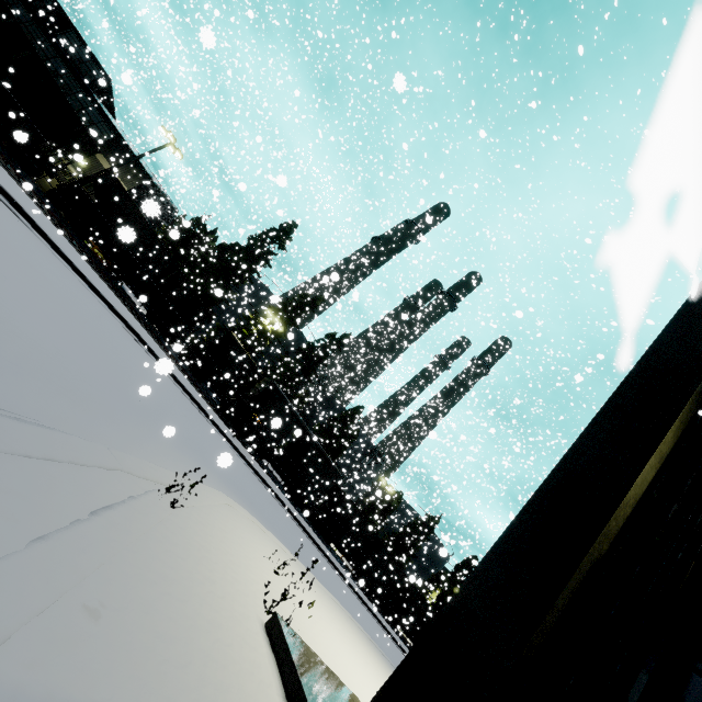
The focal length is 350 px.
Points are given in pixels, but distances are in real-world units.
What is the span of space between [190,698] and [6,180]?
16.9 m

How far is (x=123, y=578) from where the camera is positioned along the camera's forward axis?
96.7 inches

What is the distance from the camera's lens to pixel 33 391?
3.87m

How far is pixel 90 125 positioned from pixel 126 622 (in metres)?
39.3

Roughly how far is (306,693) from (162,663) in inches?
75.8

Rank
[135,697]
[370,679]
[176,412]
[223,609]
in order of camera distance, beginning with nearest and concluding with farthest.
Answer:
[135,697], [223,609], [370,679], [176,412]

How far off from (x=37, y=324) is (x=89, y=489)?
4248 mm

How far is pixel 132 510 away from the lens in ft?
10.5

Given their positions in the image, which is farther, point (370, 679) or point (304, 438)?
point (304, 438)

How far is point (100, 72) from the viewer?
31688mm

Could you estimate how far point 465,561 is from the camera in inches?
2586

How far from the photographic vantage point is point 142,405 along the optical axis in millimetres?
8133

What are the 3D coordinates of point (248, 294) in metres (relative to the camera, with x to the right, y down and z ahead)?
(-12.98, -7.15, 44.44)

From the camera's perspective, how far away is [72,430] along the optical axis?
405 cm

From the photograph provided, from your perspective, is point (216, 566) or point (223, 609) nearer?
point (223, 609)

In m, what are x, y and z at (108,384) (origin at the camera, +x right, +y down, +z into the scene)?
(-4.69, 0.65, 6.78)

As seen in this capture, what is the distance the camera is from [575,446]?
3857 millimetres

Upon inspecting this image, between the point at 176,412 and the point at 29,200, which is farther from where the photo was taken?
the point at 29,200

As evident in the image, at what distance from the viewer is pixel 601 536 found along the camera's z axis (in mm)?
3006

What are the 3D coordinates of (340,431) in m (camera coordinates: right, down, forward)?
(-1.40, 10.82, 47.09)

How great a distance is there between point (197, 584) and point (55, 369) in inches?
144

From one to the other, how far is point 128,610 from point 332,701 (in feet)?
9.87

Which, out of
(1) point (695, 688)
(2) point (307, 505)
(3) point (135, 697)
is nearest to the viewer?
(3) point (135, 697)
